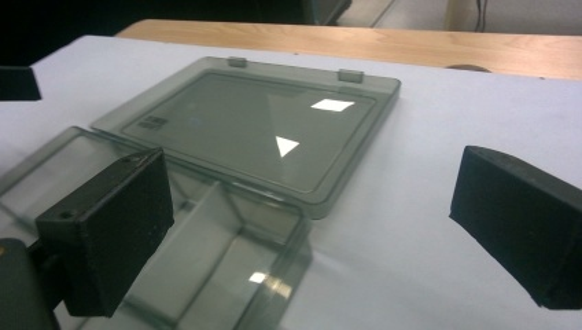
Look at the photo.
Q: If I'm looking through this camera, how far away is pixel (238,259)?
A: Looks like 16.3 centimeters.
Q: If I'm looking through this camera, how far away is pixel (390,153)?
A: Looks like 19.2 centimeters.
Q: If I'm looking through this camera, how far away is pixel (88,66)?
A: Looks like 39.3 centimeters.
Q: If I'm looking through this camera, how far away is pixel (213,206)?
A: Looks like 14.8 centimeters.
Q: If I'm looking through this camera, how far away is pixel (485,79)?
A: Looks like 22.2 centimeters.
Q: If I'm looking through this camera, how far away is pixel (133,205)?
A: Looks like 6.6 centimeters.
